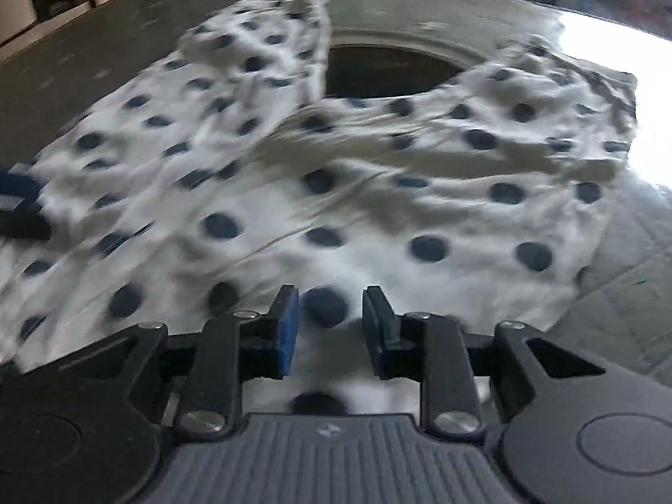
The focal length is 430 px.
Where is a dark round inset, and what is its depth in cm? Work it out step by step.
Pixel: (387, 67)
Edges: (327, 72), (458, 72)
Apparent span = 458 - 327 = 131 px
Actual span ≈ 11.1 cm
Distance from the camera = focal length × actual span / apparent span = 430 × 11.1 / 131 = 36.4 cm
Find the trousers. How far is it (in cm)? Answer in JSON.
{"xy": [376, 171], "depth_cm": 24.6}
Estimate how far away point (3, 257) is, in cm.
20.7
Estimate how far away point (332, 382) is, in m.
0.15
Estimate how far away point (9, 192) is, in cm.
20.0
